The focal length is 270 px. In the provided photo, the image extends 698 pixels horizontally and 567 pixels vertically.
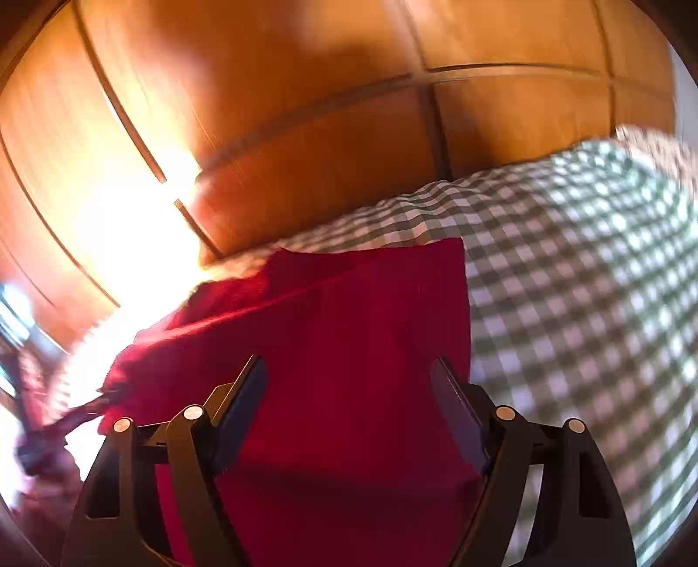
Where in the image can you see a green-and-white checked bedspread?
[589,284]

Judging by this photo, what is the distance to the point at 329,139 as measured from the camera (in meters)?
0.309

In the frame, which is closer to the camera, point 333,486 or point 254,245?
point 333,486

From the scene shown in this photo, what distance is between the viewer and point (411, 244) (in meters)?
0.251

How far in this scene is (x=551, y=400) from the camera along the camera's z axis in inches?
4.98

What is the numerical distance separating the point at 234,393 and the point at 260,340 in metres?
0.116

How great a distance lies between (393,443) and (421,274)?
11.4 cm

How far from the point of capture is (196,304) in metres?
0.292

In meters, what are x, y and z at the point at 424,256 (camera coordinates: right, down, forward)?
(0.056, -0.027, 0.193)

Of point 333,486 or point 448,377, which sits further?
point 333,486

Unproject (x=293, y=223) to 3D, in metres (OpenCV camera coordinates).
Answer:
(-0.085, -0.105, 0.398)

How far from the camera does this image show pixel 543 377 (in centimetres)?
13.8

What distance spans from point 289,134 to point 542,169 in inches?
13.26

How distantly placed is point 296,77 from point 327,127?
0.261 ft

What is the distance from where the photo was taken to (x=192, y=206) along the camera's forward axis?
0.361 meters

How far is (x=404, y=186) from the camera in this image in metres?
0.363

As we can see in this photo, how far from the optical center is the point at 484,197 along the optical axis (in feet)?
0.845

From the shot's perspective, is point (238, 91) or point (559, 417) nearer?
point (559, 417)
